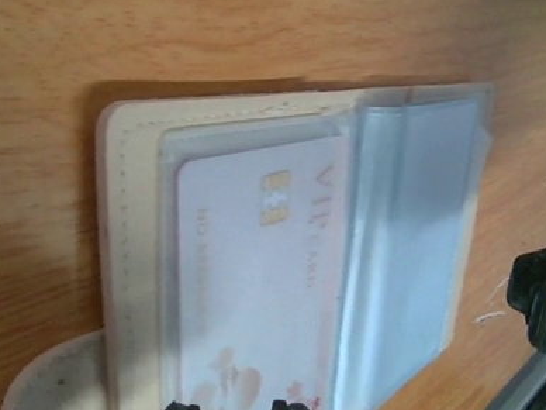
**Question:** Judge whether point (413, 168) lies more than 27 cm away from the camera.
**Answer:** no

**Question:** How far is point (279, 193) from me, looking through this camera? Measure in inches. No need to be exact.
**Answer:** 5 in

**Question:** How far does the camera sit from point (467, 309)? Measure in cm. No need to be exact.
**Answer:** 25 cm

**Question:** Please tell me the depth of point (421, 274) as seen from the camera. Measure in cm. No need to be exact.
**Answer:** 18 cm

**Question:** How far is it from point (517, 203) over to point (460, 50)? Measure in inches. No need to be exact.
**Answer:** 4 in

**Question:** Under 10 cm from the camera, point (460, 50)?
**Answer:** no

